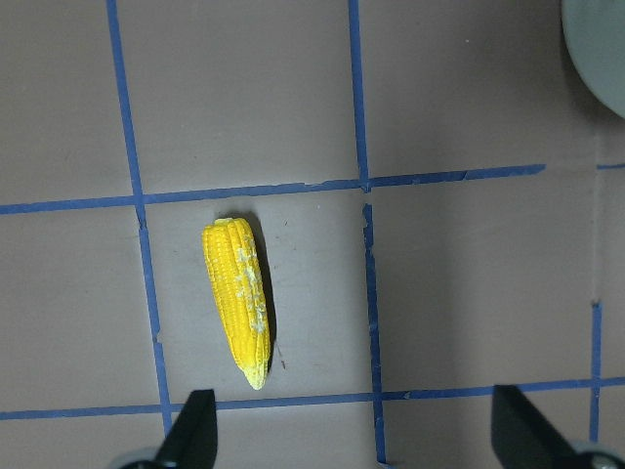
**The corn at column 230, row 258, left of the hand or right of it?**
left

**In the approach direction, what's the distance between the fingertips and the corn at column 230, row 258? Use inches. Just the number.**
11.0

